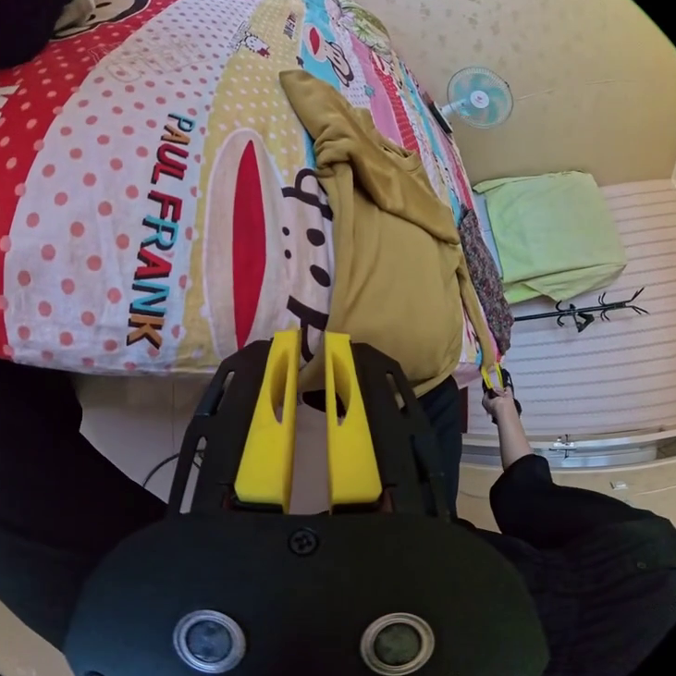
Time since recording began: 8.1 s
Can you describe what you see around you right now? I'm in a bedroom, with my yellow-tipped gripper in front of a bed covered in a colorful Paul Frank cartoon sheet. A mustard-colored long-sleeved top is spread out on the bed, and a person in dark clothing is beside it, with a second yellow-tipped gripper at one of its sleeves. In the background there are a fan, a light green cloth and a black rack with hooks.
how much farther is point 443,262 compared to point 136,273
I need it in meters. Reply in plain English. My estimate is 0.388 meters.
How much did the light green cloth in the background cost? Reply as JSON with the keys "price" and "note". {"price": null, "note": "I can't tell what the cloth cost from the image."}
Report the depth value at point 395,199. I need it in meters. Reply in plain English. Roughly 0.381 meters from the viewpoint.
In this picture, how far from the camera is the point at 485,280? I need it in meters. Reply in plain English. Approximately 0.861 meters.
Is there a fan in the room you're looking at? Yes, there is.
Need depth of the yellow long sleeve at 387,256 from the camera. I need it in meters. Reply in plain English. Around 0.321 meters.
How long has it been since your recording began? It has been 8.1 s since the recording began.
